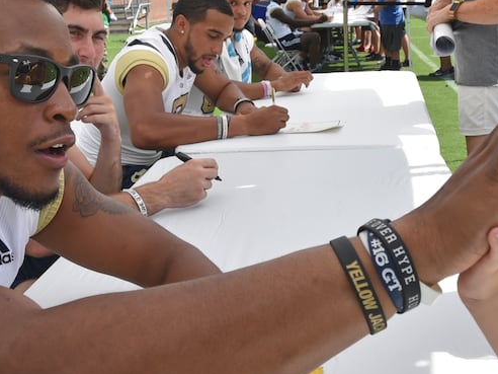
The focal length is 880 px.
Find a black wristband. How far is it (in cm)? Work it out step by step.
Position in the image: (360, 284)
Endpoints: (338, 236), (381, 330)
Apparent size = sqrt((381 - 338)^2 + (330 - 236)^2) = 103 px
Real size: about 7.8 cm
Distance = focal length * real size / apparent size = 880 * 7.8 / 103 = 66.6 cm
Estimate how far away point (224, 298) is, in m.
0.644
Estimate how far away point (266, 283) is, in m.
0.651
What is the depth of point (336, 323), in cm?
65.1
